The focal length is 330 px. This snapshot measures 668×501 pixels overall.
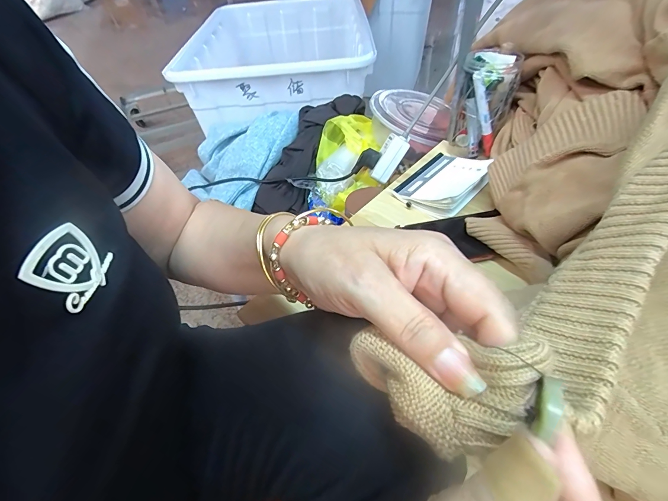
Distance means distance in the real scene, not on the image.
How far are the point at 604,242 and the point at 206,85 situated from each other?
4.052ft

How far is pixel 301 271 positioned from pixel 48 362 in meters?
0.129

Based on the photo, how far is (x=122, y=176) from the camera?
22.4 cm

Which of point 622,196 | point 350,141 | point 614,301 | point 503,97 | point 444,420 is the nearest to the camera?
point 444,420

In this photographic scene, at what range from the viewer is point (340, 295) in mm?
151

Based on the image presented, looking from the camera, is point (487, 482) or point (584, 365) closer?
point (487, 482)

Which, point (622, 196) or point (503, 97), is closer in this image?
point (622, 196)

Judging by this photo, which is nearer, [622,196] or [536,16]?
[622,196]

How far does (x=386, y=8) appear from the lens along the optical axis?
5.998ft

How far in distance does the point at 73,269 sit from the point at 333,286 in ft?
0.439

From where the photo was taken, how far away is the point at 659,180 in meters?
0.204

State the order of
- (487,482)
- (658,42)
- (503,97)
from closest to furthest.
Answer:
(487,482) < (658,42) < (503,97)

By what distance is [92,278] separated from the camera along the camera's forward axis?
0.581 feet

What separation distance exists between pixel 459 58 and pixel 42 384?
23.53 inches

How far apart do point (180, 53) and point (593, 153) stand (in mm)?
1291

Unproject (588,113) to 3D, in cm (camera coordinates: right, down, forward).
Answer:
(29.0, -15.6, 37.5)

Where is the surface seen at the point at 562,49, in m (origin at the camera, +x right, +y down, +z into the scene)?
(0.279, -0.245, 0.401)

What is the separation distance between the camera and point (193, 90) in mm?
1119

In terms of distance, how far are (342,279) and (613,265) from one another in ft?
0.487

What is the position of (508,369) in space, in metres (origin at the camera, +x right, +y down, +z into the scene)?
(0.064, 0.043, 0.120)

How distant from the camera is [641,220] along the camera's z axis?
18.8 centimetres

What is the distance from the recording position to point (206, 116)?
121.5 cm

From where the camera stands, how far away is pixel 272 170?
739 millimetres
